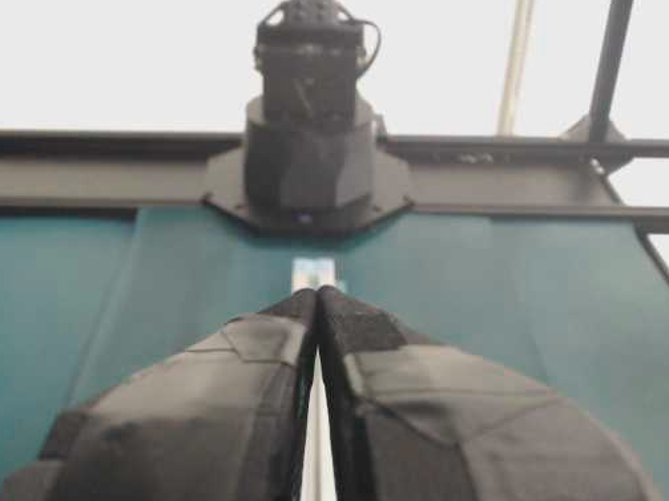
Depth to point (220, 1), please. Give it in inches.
About 56.1 inches.
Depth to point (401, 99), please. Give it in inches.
About 60.4 inches.
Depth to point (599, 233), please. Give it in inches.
About 28.5 inches.
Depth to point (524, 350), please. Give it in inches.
About 22.1 inches.
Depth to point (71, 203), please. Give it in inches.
About 28.6 inches.
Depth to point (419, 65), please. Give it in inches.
About 59.3 inches.
